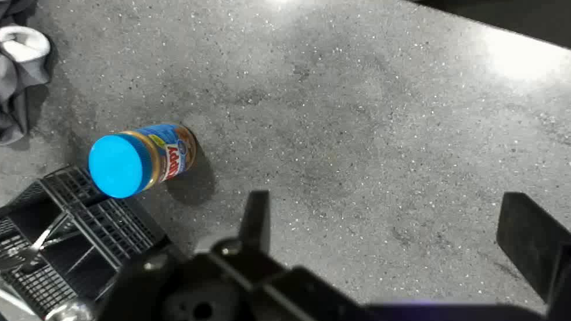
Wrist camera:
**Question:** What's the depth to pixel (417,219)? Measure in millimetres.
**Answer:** 544 millimetres.

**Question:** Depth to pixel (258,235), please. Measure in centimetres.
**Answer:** It's about 12.6 centimetres away.

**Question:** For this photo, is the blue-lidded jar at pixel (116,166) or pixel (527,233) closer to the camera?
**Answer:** Pixel (527,233).

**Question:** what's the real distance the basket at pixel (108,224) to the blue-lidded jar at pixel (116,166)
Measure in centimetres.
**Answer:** Roughly 11.9 centimetres.

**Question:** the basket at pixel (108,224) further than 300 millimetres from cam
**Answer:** Yes

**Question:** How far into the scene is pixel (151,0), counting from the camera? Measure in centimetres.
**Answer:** Somewhere near 57.7 centimetres.

